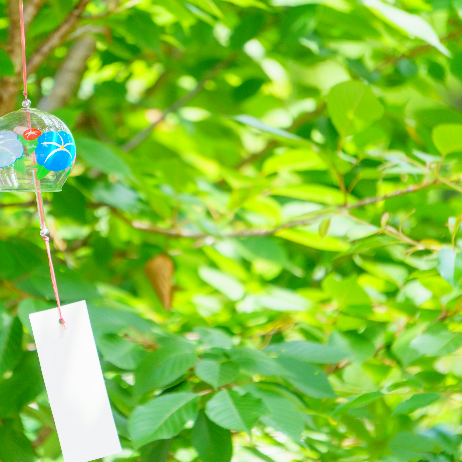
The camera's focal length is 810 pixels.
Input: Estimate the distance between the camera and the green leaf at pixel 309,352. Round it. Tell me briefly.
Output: Roughly 70 cm from the viewpoint.
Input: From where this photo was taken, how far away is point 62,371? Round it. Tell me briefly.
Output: 63 cm from the camera.
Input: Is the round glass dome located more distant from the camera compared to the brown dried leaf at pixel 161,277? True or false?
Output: False
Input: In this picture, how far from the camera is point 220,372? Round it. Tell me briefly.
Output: Depth: 64 cm.
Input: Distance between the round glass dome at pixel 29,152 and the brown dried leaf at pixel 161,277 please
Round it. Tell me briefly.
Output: Around 37 cm, point to point.
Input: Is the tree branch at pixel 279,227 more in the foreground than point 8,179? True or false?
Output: False
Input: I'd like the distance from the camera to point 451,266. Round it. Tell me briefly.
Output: Somewhere near 65 cm.
